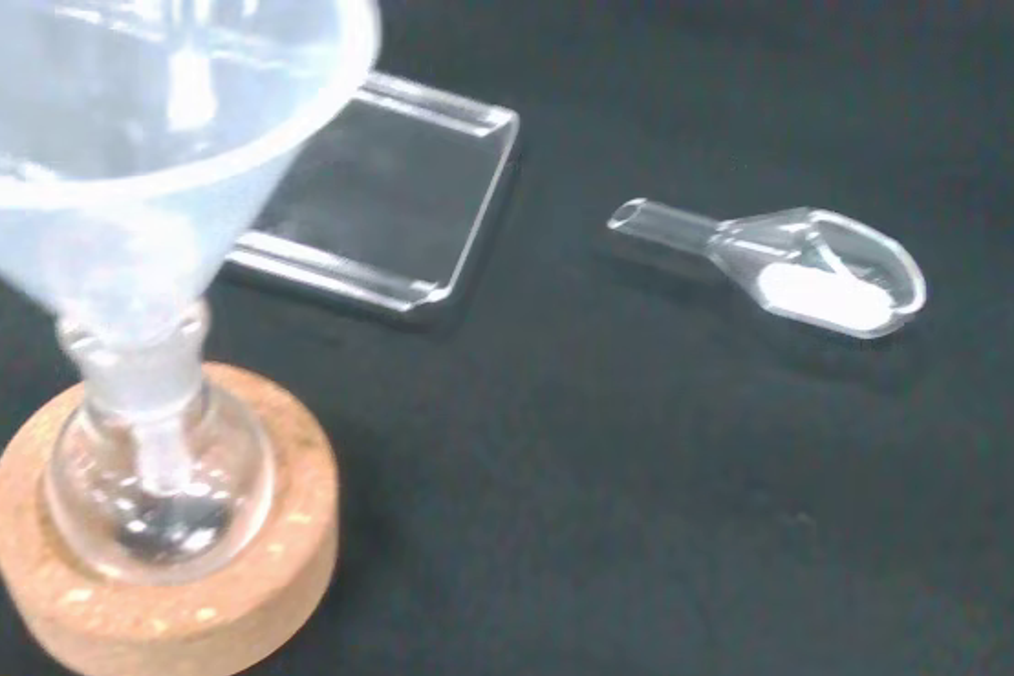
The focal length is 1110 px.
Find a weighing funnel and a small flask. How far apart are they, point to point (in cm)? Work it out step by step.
Weighing funnel: at (791, 266), depth ≈ 38.2 cm
Small flask: at (161, 484), depth ≈ 24.0 cm
Difference across the image ≈ 17.8 cm
Depth difference = 38.2 − 24.0 = 14.2 cm
Distance = √(difference across the image² + depth difference²) = √(17.8² + 14.2²) = 22.8 cm
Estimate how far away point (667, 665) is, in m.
0.294
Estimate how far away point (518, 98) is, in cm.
41.9
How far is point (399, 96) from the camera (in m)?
0.407
